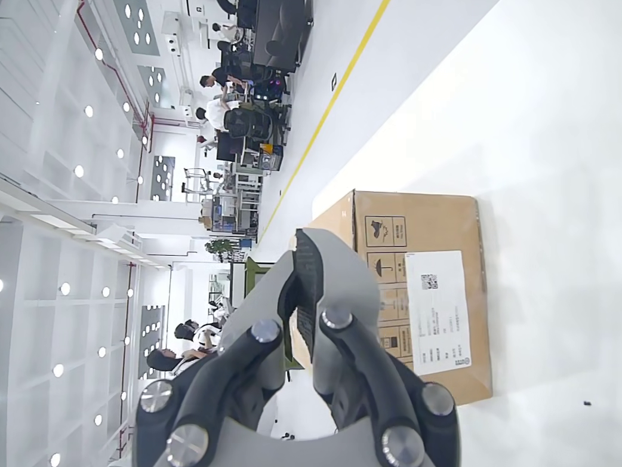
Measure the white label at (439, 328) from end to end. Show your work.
Physical size ≈ 12.9 cm
Edge pixels: (433, 252), (443, 371)
Size in the image = √((443 − 433)² + (371 − 252)²) = 119 px
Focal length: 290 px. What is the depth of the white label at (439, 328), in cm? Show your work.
Distance from the camera = focal length × physical size ÷ size in the image = 290 × 12.9 ÷ 119 = 31.4 cm
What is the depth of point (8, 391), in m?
3.58
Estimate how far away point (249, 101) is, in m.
4.25
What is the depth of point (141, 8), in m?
4.83
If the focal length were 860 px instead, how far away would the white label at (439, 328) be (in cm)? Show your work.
Distance from the camera = focal length × physical size ÷ size in the image = 860 × 12.9 ÷ 119 = 93.2 cm
